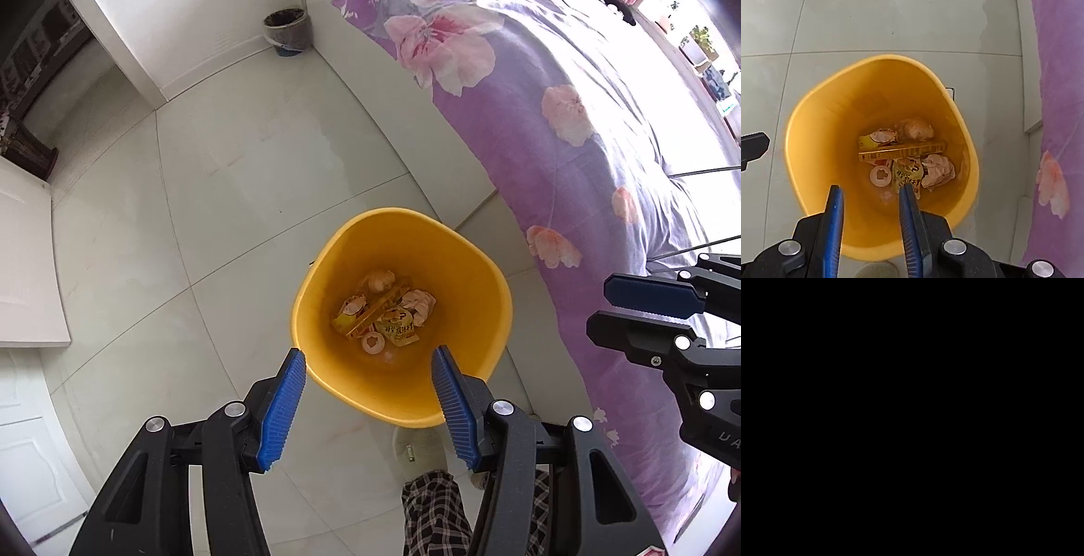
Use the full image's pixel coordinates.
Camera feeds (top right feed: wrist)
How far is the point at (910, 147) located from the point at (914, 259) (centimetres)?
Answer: 43.1 centimetres
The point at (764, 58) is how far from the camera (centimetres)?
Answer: 80.7 centimetres
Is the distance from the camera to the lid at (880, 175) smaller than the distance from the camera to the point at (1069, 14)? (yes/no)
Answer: no
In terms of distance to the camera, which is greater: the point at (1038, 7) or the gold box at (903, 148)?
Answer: the gold box at (903, 148)
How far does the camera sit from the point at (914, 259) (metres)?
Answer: 0.082 metres
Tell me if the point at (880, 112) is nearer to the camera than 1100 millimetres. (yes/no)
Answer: yes
